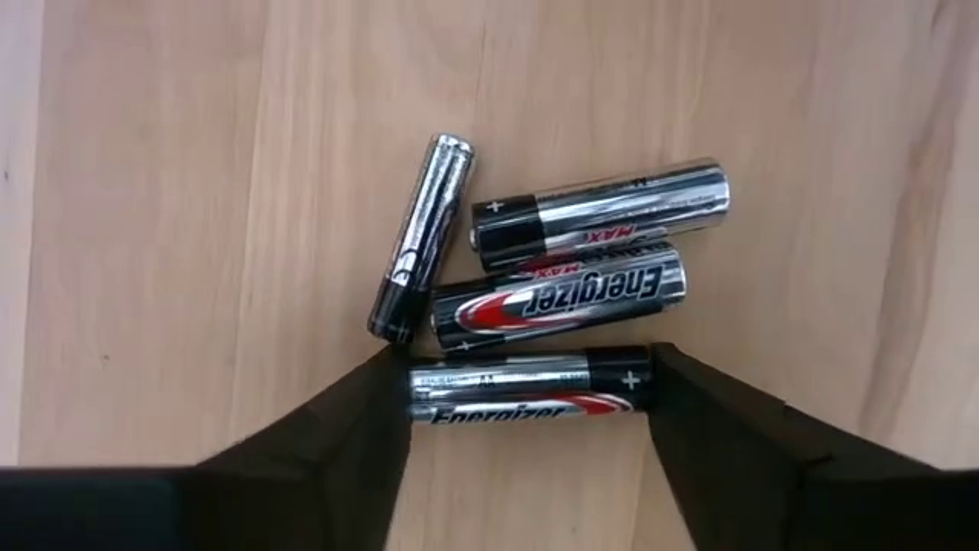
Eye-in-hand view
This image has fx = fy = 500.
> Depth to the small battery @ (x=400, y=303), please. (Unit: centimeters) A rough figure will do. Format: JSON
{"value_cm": 9}
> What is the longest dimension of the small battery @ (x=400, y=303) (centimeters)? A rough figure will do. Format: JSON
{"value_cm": 4}
